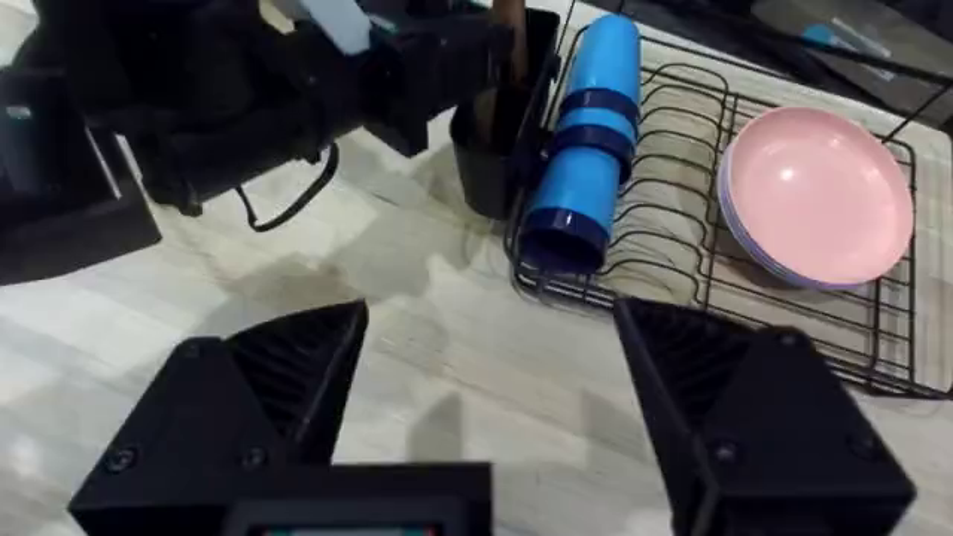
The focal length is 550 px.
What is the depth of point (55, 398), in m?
0.445
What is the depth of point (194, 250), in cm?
49.5
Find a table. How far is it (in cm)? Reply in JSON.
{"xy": [404, 343], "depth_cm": 48.0}
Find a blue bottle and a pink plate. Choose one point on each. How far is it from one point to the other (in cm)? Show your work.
Blue bottle: at (584, 136), depth ≈ 45.9 cm
Pink plate: at (819, 195), depth ≈ 51.8 cm
Gap across the image ≈ 23.9 cm
Depth gap = 51.8 − 45.9 = 5.9 cm
Distance = √(gap across the image² + depth gap²) = √(23.9² + 5.9²) = 24.6 cm
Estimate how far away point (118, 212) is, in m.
0.236
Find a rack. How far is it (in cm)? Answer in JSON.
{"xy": [700, 259], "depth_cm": 52.2}
